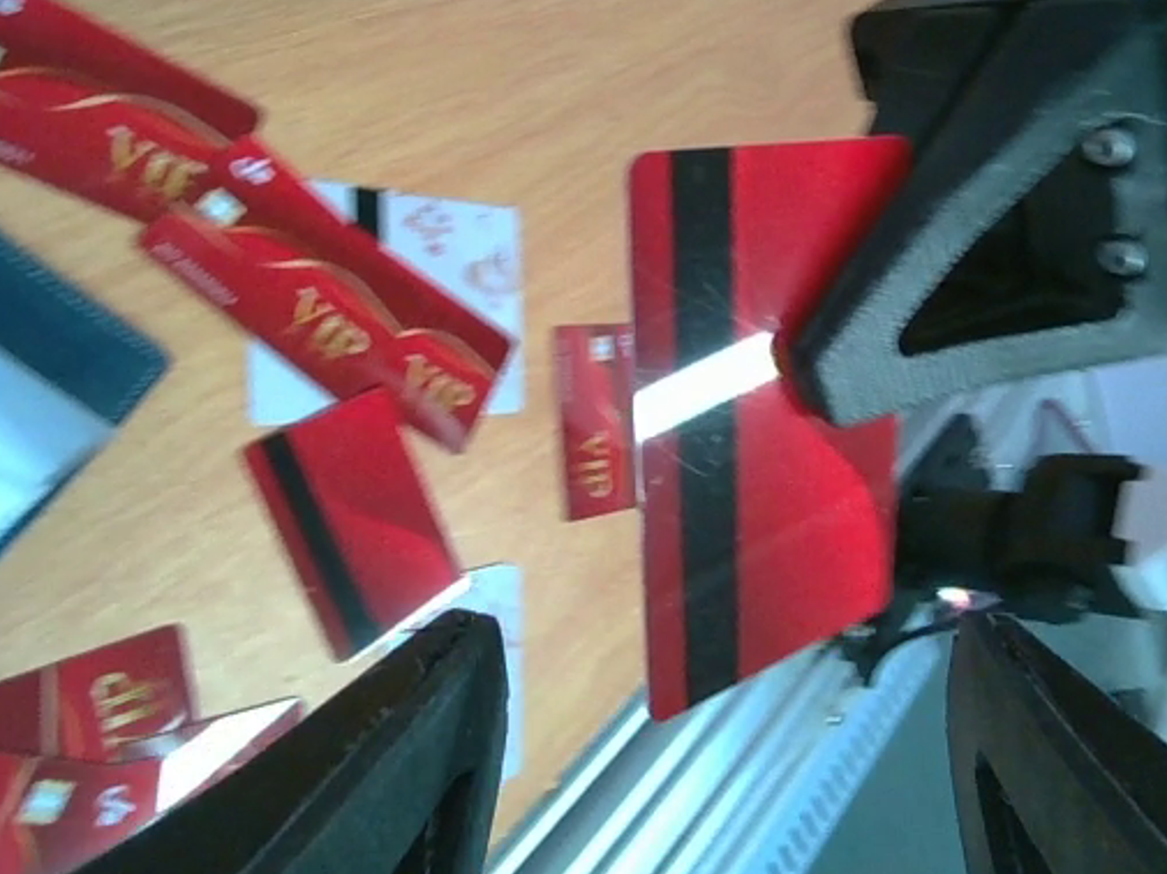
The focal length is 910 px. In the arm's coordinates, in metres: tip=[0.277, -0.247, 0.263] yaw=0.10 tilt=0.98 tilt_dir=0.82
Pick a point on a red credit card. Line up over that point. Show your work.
Red credit card: at (766, 500)
Going straight down, the gripper lands at: (89, 521)
Error right in the image ≈ 0.035 m
Error up in the image ≈ 0.015 m
Image right, in the arm's axes = (cos(yaw), sin(yaw)) = (cos(0.10), sin(0.10)) = (0.995, 0.100)
Image up, in the arm's axes = (-sin(yaw), cos(yaw)) = (-0.100, 0.995)
Move = error right × image right + error up × image up = 0.035 × (0.995, 0.100) + 0.015 × (-0.100, 0.995) = (0.033, 0.018) m
New position = tip + move = (0.277, -0.247) + (0.033, 0.018) = (0.310, -0.229) m
Distance to move = √(0.033² + 0.018²) = 0.038 m
Lined up before moving (within 0.02 m)? 0.038 ≥ 0.02, so no
